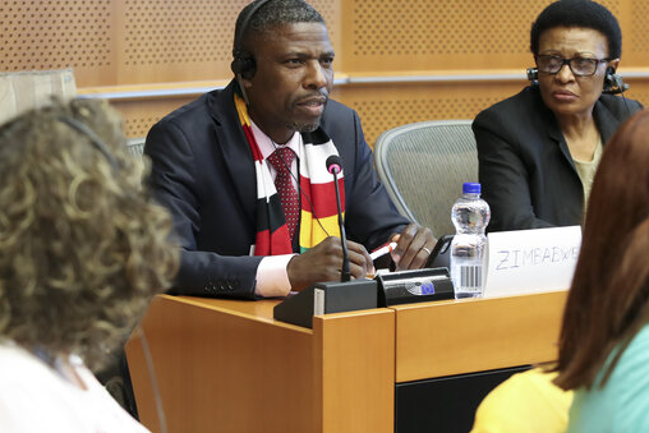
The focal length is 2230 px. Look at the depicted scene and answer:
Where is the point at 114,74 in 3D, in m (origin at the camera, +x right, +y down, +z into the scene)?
(-0.70, -0.47, 7.47)

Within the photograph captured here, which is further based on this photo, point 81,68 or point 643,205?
point 81,68

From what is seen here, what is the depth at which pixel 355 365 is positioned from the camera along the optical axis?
3520 millimetres

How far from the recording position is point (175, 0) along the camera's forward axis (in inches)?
302

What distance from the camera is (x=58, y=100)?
7.20ft

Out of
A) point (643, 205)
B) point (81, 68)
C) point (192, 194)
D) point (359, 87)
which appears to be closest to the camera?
point (643, 205)

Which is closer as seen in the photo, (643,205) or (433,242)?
(643,205)

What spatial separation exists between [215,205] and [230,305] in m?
0.68

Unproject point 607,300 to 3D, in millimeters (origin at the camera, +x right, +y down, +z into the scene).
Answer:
(286, 85, 2241)

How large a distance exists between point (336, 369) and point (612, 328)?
1.27 m

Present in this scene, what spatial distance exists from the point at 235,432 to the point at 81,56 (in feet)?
11.8

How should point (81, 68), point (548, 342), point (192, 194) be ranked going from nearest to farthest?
point (548, 342) → point (192, 194) → point (81, 68)

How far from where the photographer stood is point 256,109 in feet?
16.0

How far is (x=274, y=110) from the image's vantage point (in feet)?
15.8

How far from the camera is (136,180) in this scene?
2.11 metres

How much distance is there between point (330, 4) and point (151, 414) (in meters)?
4.22

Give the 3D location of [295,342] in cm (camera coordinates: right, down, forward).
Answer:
(-5, 20, 357)

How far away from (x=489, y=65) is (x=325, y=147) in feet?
13.8

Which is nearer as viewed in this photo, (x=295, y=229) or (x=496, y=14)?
(x=295, y=229)

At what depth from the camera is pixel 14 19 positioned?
6.97 metres

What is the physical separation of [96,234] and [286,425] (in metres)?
1.66

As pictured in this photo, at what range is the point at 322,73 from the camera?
4873mm

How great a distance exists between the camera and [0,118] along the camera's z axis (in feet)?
17.5
